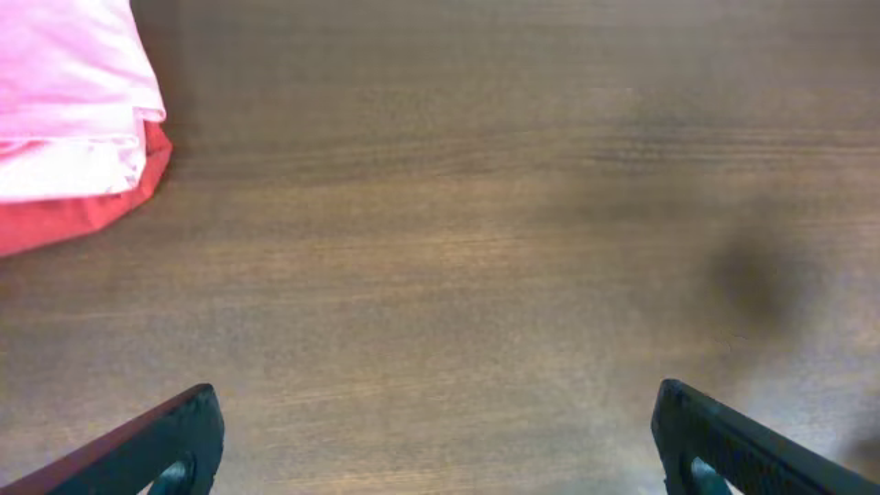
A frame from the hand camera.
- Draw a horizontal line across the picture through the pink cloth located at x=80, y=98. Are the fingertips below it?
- yes
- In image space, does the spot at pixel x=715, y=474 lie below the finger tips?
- yes
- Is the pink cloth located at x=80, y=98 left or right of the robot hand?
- left
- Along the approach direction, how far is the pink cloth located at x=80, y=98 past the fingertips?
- about 0.258 m
